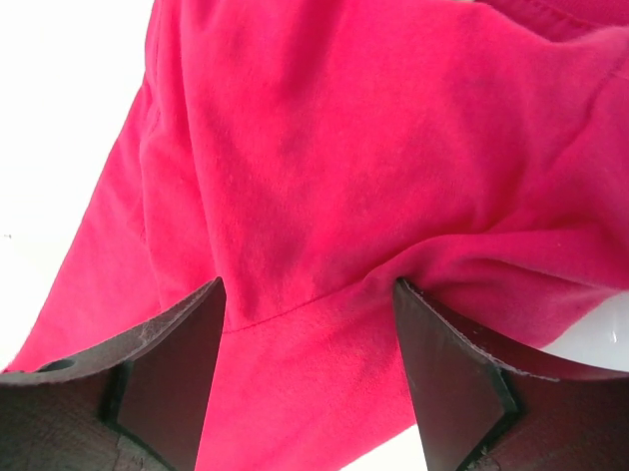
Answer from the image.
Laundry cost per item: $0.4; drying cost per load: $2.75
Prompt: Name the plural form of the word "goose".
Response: Geese

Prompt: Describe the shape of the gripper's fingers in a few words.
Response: Wedge-like, narrowing towards the tips.

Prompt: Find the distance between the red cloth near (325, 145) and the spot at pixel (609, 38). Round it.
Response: 9 cm.

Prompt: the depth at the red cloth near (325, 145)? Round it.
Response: 15 cm.

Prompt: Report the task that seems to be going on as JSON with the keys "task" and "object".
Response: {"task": "handling or folding fabric", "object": "red cloth"}

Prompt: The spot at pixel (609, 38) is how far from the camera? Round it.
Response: 11 cm.

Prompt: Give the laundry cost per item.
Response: $0.4

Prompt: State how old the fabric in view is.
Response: Can't tell from the photo.

